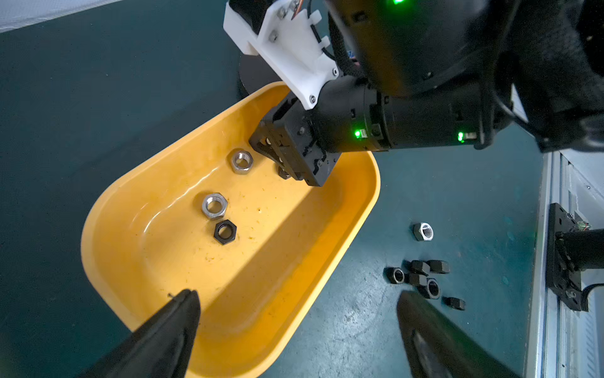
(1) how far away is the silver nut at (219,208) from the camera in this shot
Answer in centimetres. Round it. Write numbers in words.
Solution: Twenty-two centimetres.
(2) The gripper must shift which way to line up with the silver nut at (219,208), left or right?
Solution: Left.
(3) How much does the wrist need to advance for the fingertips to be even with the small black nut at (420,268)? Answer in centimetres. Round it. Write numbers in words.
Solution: Thirteen centimetres.
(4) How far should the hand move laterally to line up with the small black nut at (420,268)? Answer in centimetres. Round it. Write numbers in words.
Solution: Right: sixteen centimetres.
